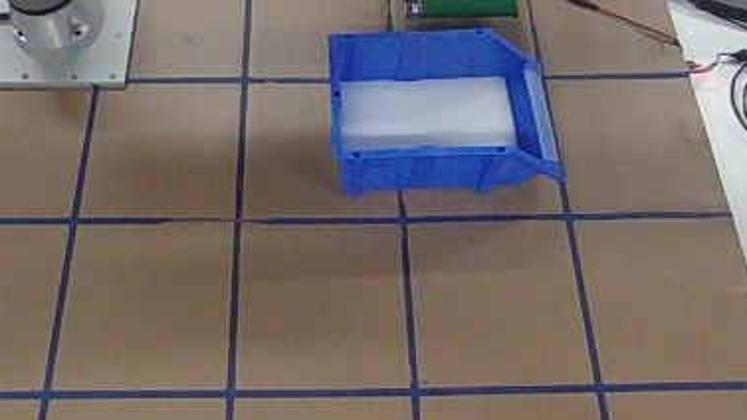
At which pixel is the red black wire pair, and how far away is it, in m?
(575, 0), 1.254 m
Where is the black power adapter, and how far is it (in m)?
(746, 4), 1.315 m
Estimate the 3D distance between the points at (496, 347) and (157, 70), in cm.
66.6
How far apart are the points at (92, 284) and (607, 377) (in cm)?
70.2
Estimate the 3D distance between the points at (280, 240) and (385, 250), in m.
0.150
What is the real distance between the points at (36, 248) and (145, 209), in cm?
16.1
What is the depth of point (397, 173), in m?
1.028
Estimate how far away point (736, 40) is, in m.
1.303
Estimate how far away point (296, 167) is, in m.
1.103
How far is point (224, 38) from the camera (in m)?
1.225
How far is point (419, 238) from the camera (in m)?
1.050
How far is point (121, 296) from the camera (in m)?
1.011
